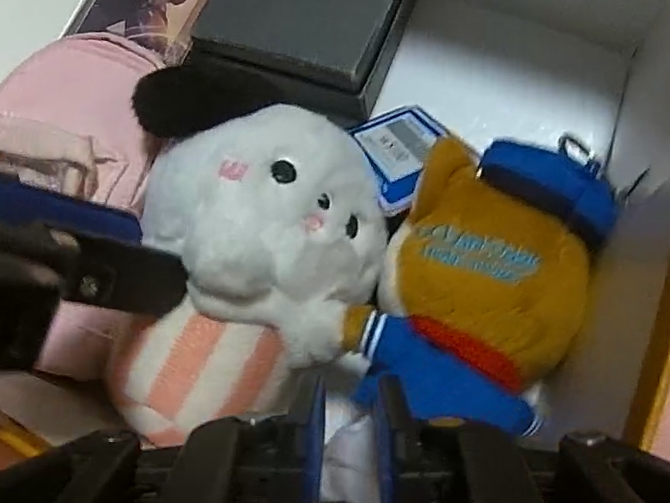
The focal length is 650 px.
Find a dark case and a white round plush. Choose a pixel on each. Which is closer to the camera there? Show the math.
Dark case: at (312, 1), depth: about 23.5 cm
White round plush: at (269, 253), depth: about 17.0 cm
Compare the depths: 17.0 < 23.5
Answer: white round plush
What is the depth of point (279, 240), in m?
0.172
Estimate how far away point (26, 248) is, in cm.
11.9
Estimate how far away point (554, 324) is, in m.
0.179
